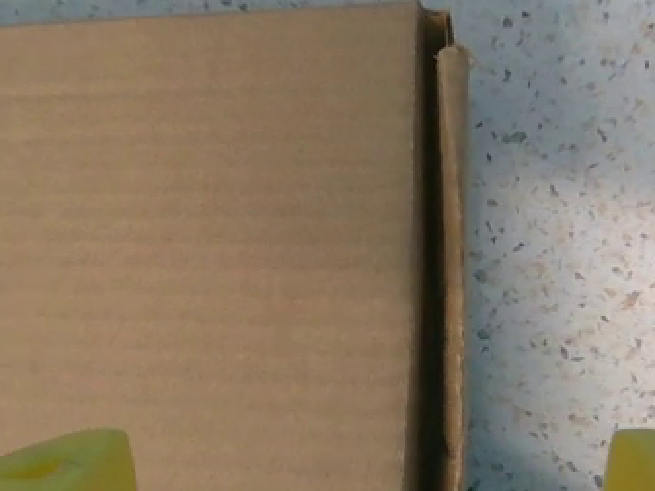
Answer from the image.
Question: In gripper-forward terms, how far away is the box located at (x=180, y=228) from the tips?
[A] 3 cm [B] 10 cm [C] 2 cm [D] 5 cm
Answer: [B] 10 cm

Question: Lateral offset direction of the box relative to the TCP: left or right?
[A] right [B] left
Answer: [B] left

